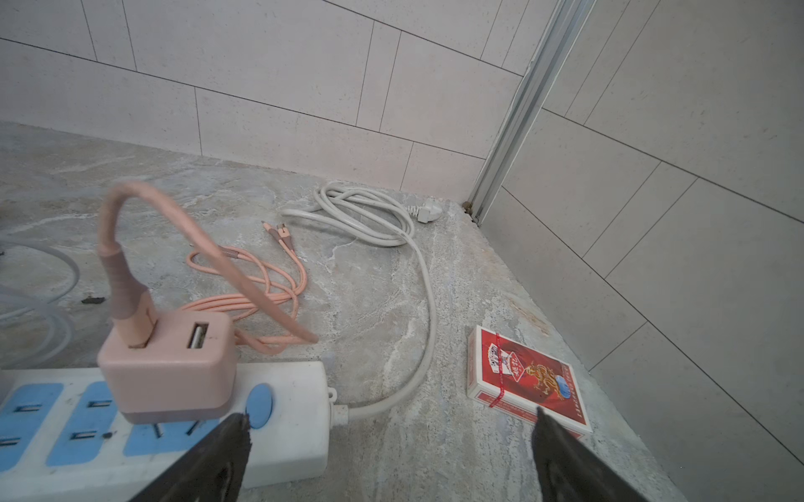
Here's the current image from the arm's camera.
| the blue-socket strip at (79, 441)-the red card box closer to camera | the blue-socket strip |
| the red card box span | 0.09 metres |
| spatial distance the blue-socket strip at (79, 441) to the red card box at (537, 377) | 0.27 metres |
